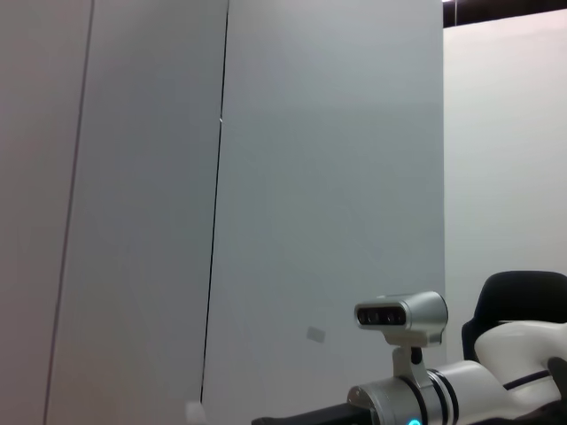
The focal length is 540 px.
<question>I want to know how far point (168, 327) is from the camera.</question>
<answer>approx. 804 mm</answer>
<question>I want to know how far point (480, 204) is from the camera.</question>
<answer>approx. 2361 mm</answer>
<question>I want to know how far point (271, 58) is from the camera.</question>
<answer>approx. 1002 mm</answer>
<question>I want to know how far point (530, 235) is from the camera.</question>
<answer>approx. 2290 mm</answer>
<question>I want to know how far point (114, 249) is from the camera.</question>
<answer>approx. 676 mm</answer>
